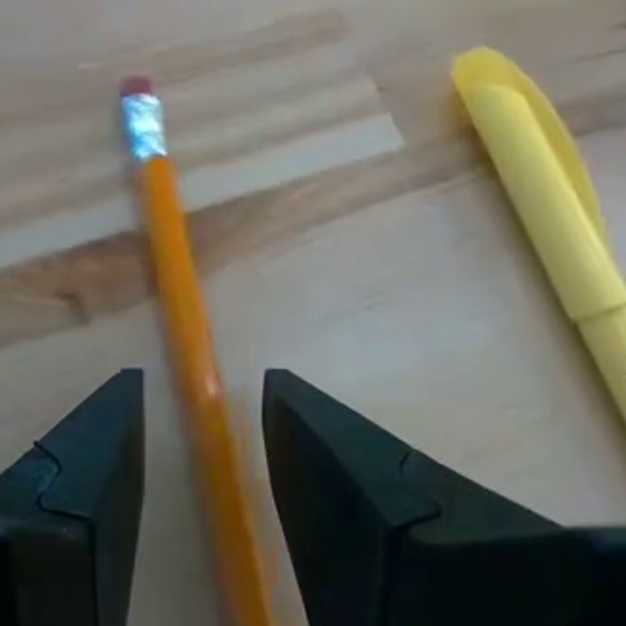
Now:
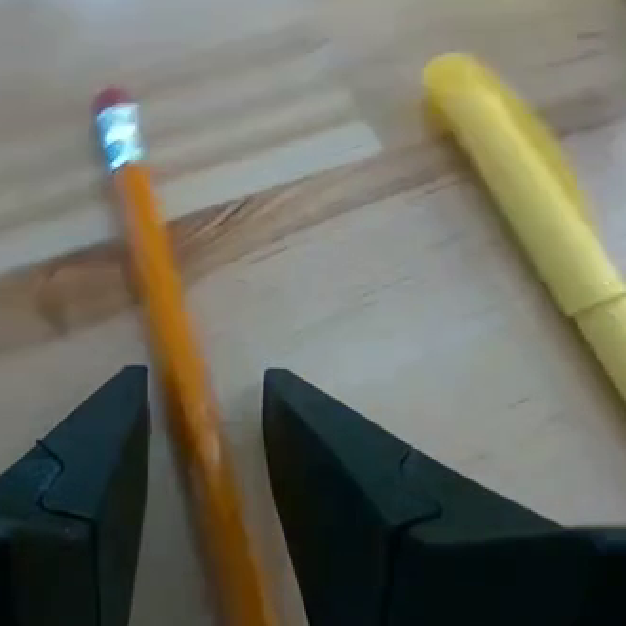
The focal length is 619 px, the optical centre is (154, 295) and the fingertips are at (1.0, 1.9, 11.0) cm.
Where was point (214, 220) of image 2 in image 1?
[235, 212]
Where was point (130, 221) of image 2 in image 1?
[150, 213]
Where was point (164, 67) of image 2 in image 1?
[190, 54]
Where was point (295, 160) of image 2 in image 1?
[317, 153]
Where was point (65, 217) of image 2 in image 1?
[89, 206]
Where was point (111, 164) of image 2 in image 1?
[134, 154]
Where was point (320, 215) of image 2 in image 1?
[339, 210]
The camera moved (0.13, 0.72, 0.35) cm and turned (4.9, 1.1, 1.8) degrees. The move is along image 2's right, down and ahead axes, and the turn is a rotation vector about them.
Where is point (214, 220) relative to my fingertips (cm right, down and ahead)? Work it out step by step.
In image 1: (235, 212)
Lens distortion: small
Without the rotation = (235, 212) rotated by (-4.9, -1.1, -1.8) degrees = (221, 263)
Shift in y = 263 - 220 = 43 px
Pixels from centre = 263 - 295 = -32 px
Depth = (focal length × move down - pixels from centre × move ahead) / shift = (619 × 0.72 - (-32) × 0.35) / 43 = (445.68 - (-11.2)) / 43 = 456.88 / 43 = 10.6 cm
Right of the camera = (x - centre x) × depth / focal length = (214 - 154) × 10.6 / 619 = 1.0 cm
Down from the camera = (y - centre y) × depth / focal length = (220 - 295) × 10.6 / 619 = -1.3 cm
From the fingertips = (right, down, depth) - fingertips = (1.0, -1.3, 10.6) - (1.0, 1.9, 11.0) = (0.0, -3.2, -0.4) cm
Between the fingers? no
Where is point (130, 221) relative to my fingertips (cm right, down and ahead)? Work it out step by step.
In image 1: (150, 213)
Lens distortion: small
Without the rotation = (150, 213) rotated by (-4.9, -1.1, -1.8) degrees = (136, 267)
Shift in y = 267 - 221 = 46 px
Pixels from centre = 267 - 295 = -28 px
Depth = (focal length × move down - pixels from centre × move ahead) / shift = (619 × 0.72 - (-28) × 0.35) / 46 = (445.68 - (-9.8)) / 46 = 455.48 / 46 = 9.9 cm
Right of the camera = (x - centre x) × depth / focal length = (130 - 154) × 9.9 / 619 = -0.4 cm
Down from the camera = (y - centre y) × depth / focal length = (221 - 295) × 9.9 / 619 = -1.2 cm
From the fingertips = (right, down, depth) - fingertips = (-0.4, -1.2, 9.9) - (1.0, 1.9, 11.0) = (-1.4, -3.1, -1.1) cm
Between the fingers? no
